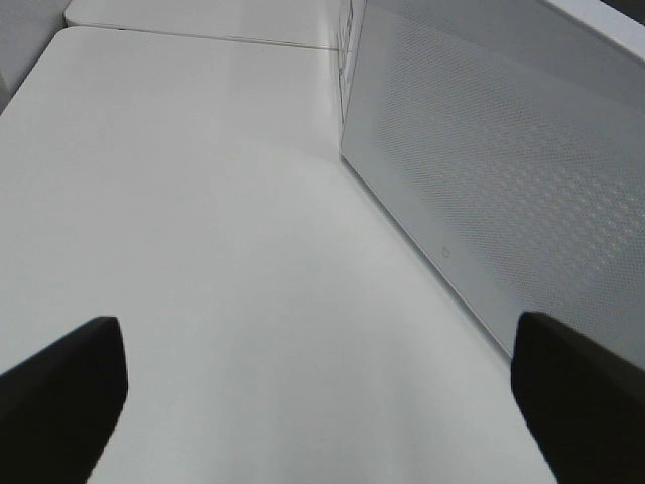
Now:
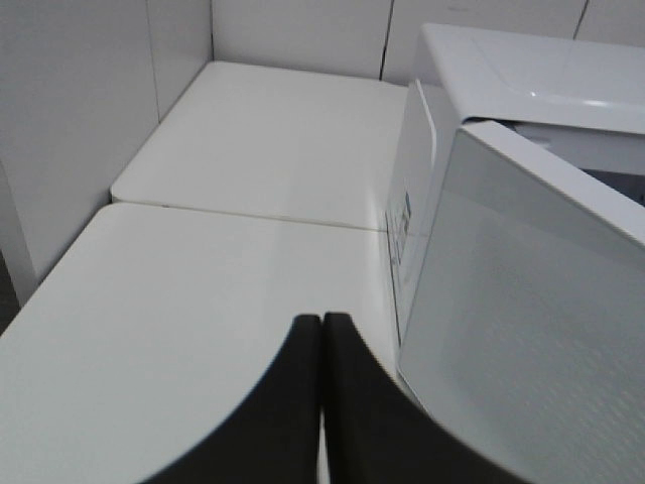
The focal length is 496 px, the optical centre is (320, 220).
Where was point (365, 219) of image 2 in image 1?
[317, 38]
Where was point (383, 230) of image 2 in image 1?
[333, 49]
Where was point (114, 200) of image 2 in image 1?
[69, 23]
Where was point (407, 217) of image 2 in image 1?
[350, 21]
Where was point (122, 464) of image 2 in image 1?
[115, 221]
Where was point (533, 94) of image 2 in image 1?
out of view
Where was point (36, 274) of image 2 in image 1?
[7, 87]
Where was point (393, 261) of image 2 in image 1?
[340, 70]
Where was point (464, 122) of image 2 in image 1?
out of view
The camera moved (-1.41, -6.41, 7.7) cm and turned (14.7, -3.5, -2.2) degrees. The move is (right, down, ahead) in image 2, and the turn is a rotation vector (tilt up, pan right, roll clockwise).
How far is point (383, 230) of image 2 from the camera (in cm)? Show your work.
Match in image 1: (333, 49)
Lens distortion: small
Without the rotation = (333, 49) rotated by (-14.7, 3.5, 2.2) degrees = (366, 183)
Parallax in y = 183 − 230 = -47 px
Pixels from centre = 183 − 220 = -37 px
Depth = (focal length × move down − pixels from centre × move ahead) / parallax = (496 × (-6.41) − (-37) × 7.7) / (-47) = (-3179.36 − (-284.9)) / (-47) = -2894.46 / (-47) = 61.6 cm
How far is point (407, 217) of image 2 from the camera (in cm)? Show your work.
Match in image 1: (350, 21)
Lens distortion: small
Without the rotation = (350, 21) rotated by (-14.7, 3.5, 2.2) degrees = (383, 159)
Parallax in y = 159 − 217 = -58 px
Pixels from centre = 159 − 220 = -61 px
Depth = (focal length × move down − pixels from centre × move ahead) / parallax = (496 × (-6.41) − (-61) × 7.7) / (-58) = (-3179.36 − (-469.7)) / (-58) = -2709.66 / (-58) = 46.7 cm
